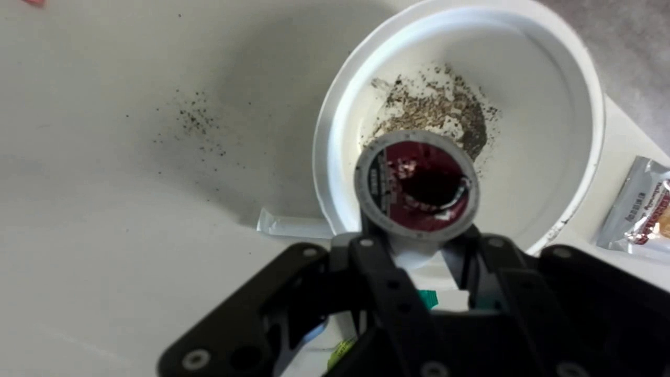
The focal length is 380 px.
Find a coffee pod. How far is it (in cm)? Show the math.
Position in the image: (416, 214)
Endpoints: (355, 179), (478, 193)
Span in pixels = sqrt((478 - 355)^2 + (193 - 179)^2) = 124 px
Real span ≈ 4.7 cm
Depth = focal length * real span / span in pixels = 380 * 4.7 / 124 = 14.4 cm
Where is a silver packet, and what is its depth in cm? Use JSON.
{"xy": [641, 209], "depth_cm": 27.4}
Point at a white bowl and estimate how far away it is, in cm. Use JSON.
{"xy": [534, 131], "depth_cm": 23.0}
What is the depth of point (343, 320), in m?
0.282
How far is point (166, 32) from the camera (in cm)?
20.5
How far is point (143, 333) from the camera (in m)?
0.263
